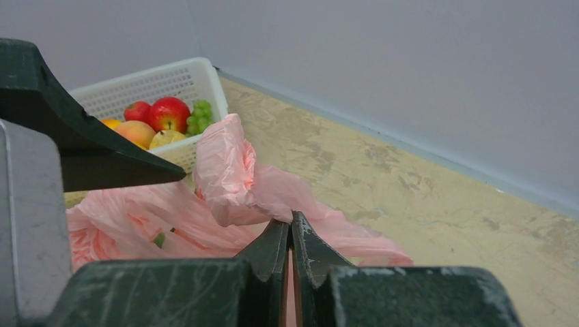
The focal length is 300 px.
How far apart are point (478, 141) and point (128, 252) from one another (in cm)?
50.7

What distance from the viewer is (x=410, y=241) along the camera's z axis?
425mm

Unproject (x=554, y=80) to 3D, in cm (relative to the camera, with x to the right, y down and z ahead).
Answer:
(31.9, -10.8, 36.1)

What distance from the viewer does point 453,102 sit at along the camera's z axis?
18.15 inches

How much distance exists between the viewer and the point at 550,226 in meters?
0.418

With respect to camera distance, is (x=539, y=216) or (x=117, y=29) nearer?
(x=539, y=216)

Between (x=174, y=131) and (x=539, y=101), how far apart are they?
0.542 m

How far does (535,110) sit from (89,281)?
511 mm

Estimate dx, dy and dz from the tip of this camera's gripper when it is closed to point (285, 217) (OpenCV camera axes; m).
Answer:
(-0.002, -0.005, -0.024)

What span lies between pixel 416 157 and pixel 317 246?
1.581 feet

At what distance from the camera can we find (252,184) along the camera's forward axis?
13.6cm

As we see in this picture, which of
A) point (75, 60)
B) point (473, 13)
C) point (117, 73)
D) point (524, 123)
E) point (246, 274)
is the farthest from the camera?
point (117, 73)

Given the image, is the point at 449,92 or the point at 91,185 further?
the point at 449,92

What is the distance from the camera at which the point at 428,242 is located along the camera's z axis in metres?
0.421

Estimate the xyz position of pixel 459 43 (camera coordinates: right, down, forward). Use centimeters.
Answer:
(22.5, -16.9, 40.0)

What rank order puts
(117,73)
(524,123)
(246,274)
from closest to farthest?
1. (246,274)
2. (524,123)
3. (117,73)

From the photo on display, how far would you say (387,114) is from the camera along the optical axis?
560mm

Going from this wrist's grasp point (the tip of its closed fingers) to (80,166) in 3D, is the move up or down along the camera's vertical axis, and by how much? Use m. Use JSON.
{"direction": "up", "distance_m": 0.027}

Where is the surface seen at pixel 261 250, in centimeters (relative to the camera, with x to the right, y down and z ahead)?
(-1.0, 2.5, 9.0)

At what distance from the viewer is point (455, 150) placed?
20.27 inches

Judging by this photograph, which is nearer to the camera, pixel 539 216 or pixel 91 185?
pixel 91 185

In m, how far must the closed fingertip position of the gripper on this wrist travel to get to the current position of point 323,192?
0.350

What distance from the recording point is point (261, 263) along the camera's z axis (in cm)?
7.9

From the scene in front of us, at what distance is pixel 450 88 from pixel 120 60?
2.208 feet

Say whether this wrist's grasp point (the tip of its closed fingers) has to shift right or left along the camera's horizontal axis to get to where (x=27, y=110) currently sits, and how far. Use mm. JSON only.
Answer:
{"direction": "left", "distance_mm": 92}

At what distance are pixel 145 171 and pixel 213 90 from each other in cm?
39.5

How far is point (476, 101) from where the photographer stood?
0.437 metres
